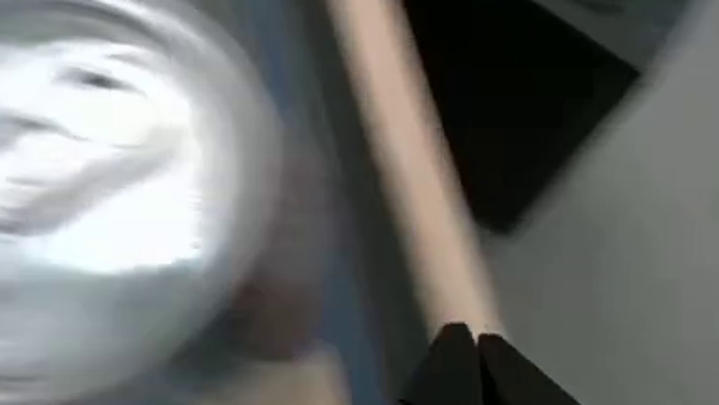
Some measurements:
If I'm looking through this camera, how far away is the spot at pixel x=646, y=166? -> About 44.1 inches
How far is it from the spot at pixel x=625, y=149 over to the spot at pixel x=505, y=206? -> About 15.4 inches
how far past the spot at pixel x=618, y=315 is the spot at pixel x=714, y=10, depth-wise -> About 12.3 inches
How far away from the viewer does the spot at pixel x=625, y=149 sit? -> About 44.7 inches
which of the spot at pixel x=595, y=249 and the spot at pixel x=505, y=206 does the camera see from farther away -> The spot at pixel x=595, y=249
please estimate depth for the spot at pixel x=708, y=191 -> About 43.4 inches
